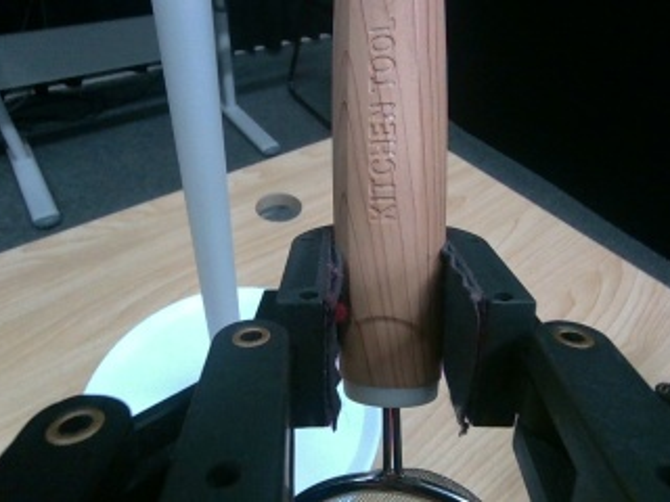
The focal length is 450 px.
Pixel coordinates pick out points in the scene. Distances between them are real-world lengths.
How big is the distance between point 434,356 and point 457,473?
0.247 metres

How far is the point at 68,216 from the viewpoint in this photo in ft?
4.126

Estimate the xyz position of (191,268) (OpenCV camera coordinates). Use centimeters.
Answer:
(-13.0, 1.6, 41.4)

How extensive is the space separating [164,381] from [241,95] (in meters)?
1.767

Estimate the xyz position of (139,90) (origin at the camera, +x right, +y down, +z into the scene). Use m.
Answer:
(-0.777, -0.637, 1.802)

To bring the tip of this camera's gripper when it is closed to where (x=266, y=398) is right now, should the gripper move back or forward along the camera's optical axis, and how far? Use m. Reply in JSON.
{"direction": "back", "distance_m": 0.053}

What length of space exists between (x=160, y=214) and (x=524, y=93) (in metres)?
1.374

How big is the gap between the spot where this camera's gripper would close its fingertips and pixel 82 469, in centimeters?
7.6

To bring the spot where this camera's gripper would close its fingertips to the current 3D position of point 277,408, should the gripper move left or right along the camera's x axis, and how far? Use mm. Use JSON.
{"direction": "left", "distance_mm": 19}

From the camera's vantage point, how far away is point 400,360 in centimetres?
9.5

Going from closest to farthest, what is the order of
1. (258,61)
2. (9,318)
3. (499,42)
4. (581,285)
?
1. (9,318)
2. (581,285)
3. (499,42)
4. (258,61)

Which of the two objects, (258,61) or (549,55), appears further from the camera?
(258,61)

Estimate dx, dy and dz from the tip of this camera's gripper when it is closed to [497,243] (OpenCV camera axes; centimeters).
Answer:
(15.7, -1.4, 35.6)

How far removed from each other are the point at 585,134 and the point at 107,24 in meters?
1.456

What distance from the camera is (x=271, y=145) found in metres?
1.566

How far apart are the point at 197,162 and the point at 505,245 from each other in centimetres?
36.4

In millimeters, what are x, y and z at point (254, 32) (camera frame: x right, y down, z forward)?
(-376, -1024, 2114)

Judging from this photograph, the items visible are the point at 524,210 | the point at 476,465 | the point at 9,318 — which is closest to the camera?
the point at 476,465

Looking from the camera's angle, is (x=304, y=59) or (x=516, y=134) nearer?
(x=516, y=134)

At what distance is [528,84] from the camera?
1445 mm

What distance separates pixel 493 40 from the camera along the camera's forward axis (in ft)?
4.895

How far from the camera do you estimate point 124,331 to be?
361 millimetres

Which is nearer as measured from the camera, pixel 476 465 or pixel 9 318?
pixel 476 465

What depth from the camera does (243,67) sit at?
2.093m

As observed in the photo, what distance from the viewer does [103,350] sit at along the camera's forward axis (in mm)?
348

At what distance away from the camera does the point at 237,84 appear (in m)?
1.961

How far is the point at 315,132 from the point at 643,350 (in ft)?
4.885
